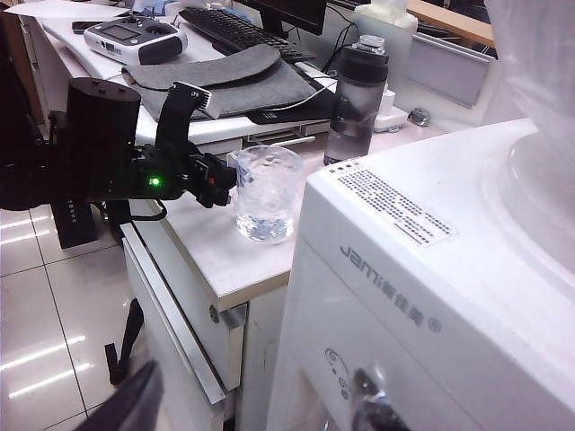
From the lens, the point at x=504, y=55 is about 191 mm away.
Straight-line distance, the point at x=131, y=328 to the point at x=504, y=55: 1118 mm.
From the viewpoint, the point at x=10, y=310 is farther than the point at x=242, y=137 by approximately 587 mm.
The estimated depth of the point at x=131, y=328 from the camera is 1099 mm.
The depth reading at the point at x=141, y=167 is 421 mm.
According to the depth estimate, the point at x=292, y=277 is 287 mm from the camera.
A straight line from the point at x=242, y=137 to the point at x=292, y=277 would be 419 mm long.
